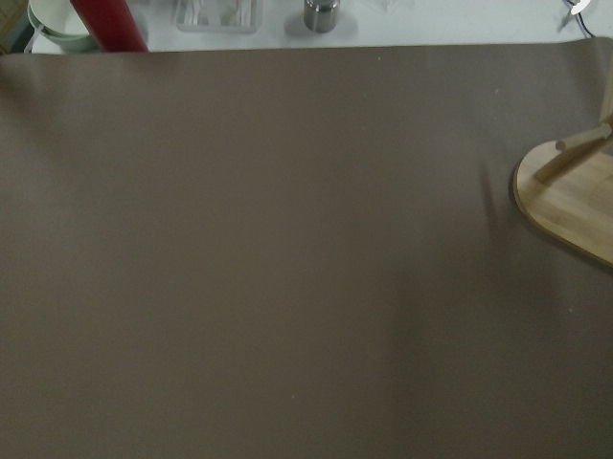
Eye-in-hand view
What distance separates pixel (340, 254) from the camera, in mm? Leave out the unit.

525

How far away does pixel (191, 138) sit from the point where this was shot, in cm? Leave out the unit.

56.4

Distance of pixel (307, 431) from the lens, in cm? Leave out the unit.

47.2

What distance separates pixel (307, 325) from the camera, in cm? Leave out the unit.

50.1

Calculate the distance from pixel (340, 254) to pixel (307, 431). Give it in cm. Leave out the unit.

19.7

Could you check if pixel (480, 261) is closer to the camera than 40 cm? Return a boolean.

false

